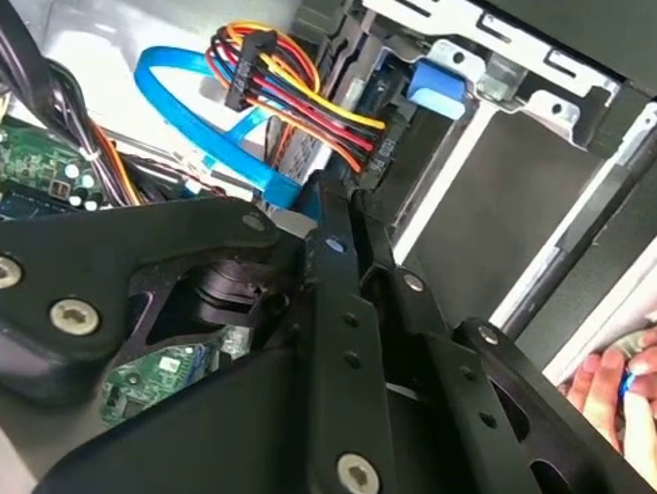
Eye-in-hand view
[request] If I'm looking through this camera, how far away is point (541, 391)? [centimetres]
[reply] 10.8
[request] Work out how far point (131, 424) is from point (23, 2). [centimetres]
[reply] 22.9
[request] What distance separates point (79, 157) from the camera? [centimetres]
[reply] 30.0
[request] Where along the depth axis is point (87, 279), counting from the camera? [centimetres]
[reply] 7.4
